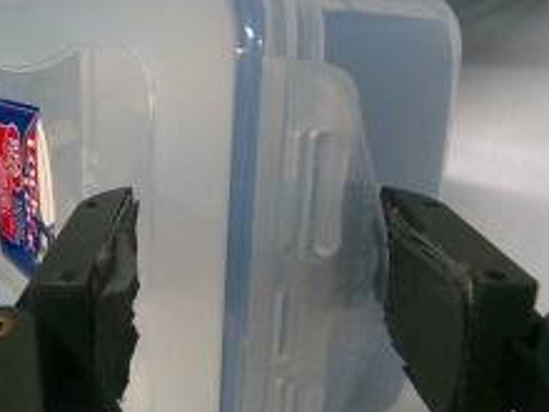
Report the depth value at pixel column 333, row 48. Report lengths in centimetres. About 8.8 centimetres
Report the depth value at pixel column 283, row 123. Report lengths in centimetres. About 7.7 centimetres
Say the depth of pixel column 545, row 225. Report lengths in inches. About 6.2 inches
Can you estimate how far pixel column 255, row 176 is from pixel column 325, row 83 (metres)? About 0.017 metres
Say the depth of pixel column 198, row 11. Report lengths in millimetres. About 83 millimetres
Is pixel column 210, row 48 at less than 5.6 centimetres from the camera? Nope
